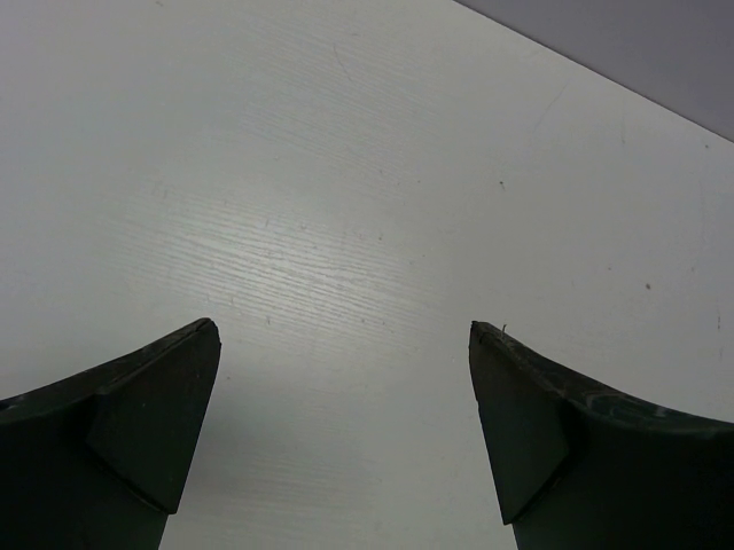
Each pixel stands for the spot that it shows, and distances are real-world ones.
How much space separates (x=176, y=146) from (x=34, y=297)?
148 millimetres

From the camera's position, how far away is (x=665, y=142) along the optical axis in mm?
511

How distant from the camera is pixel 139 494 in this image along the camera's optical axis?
0.10 metres

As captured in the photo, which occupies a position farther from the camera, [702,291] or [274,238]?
[702,291]

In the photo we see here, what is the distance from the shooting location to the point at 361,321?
38.0 cm

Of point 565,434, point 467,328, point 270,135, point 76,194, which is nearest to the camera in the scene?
point 565,434

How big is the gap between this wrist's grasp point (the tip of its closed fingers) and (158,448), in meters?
0.07

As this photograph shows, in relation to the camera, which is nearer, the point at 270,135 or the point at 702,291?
the point at 270,135

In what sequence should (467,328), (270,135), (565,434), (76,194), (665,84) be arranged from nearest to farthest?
(565,434) < (76,194) < (270,135) < (467,328) < (665,84)

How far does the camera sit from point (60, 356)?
1.019 feet

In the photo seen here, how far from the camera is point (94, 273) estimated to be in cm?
32.3

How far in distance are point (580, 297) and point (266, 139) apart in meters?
0.34

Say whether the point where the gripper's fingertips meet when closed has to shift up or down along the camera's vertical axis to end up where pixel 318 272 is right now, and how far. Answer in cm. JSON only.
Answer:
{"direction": "up", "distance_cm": 2.3}

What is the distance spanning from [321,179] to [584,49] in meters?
0.32

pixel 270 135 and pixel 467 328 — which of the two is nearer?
pixel 270 135

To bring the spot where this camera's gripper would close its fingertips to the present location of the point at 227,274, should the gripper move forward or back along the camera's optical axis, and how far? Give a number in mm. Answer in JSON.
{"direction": "forward", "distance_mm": 201}

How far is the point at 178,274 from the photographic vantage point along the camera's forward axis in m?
0.34

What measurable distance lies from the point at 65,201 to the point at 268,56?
197mm

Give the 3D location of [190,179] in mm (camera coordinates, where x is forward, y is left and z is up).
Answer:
(350, 130, 78)

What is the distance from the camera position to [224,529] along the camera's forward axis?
1.086 ft

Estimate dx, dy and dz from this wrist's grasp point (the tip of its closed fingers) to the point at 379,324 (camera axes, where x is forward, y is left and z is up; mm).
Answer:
(235, -23, -22)

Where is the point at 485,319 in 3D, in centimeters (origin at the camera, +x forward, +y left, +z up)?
(41.5, -11.8, -3.7)

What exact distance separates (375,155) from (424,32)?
0.14 m

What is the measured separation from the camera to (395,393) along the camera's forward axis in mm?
382

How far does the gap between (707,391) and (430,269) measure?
1.171 ft

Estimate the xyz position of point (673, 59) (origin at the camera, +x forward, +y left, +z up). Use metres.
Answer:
(0.451, -0.319, 0.223)

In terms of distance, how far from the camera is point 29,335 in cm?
30.6
